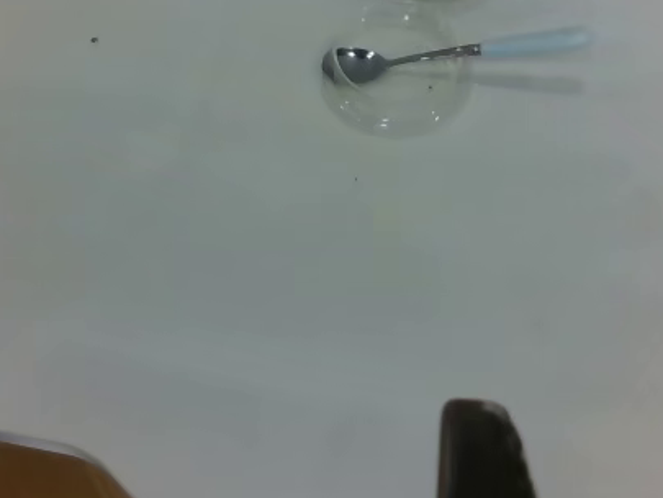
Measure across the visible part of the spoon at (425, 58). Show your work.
Actual span ≈ 15.5 cm
Opposite edges: (323, 68), (587, 44)
Span in pixels = √((587 − 323)² + (68 − 44)²) = 265 px
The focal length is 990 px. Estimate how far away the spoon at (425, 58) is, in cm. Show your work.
Depth = focal length × actual span ÷ span in pixels = 990 × 15.5 ÷ 265 = 57.9 cm
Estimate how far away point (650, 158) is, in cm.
54.7
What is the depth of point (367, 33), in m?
0.600
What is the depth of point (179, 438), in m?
0.483
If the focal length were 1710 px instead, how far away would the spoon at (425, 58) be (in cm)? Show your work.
Depth = focal length × actual span ÷ span in pixels = 1710 × 15.5 ÷ 265 = 100.0 cm
